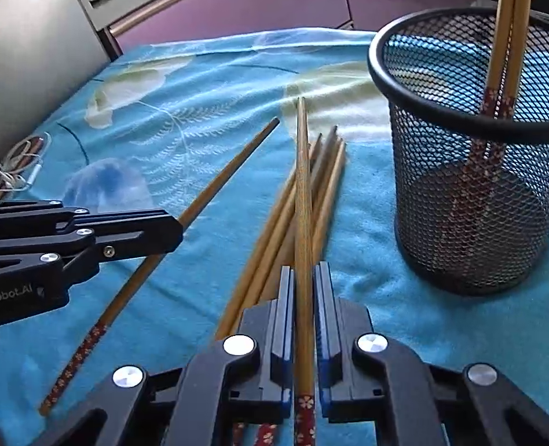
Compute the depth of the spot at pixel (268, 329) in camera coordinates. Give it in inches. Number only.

3.7

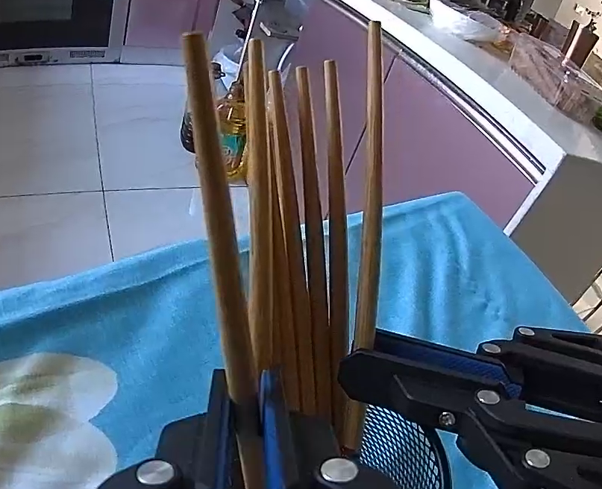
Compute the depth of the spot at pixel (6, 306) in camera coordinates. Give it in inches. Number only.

9.0

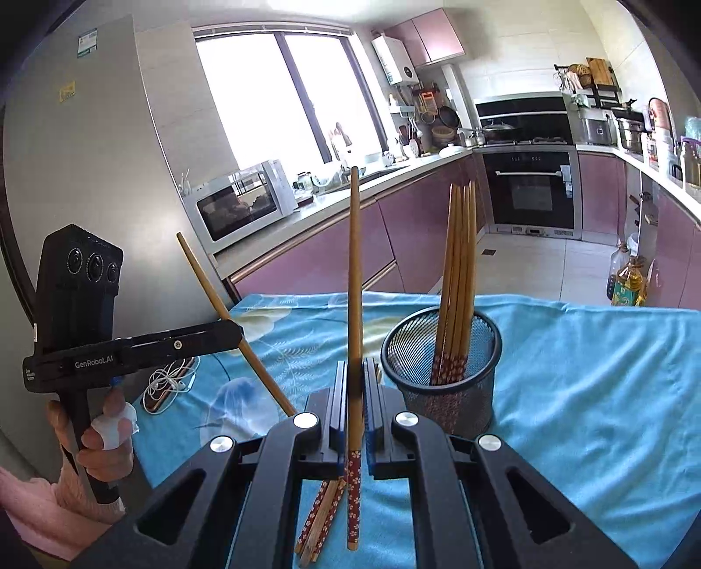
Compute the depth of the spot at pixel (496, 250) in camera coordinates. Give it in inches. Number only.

75.1

